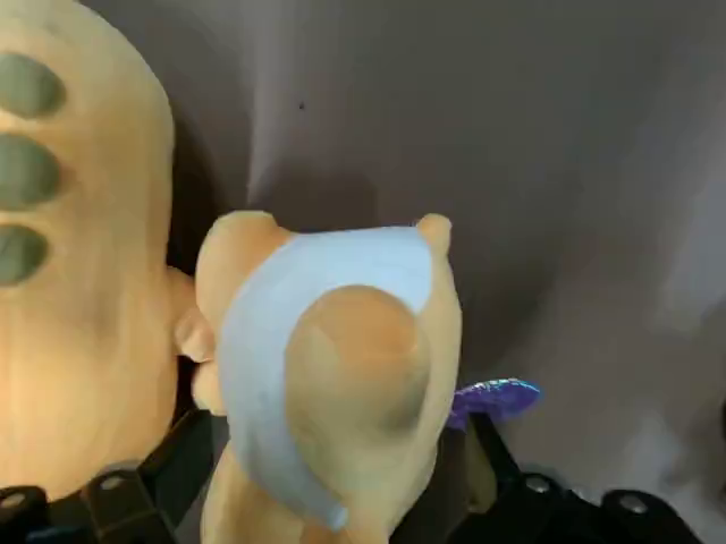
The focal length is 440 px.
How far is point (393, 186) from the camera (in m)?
0.256
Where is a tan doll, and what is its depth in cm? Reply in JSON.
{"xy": [96, 316], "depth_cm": 17.4}
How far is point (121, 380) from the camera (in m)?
0.190
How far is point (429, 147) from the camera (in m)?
0.251
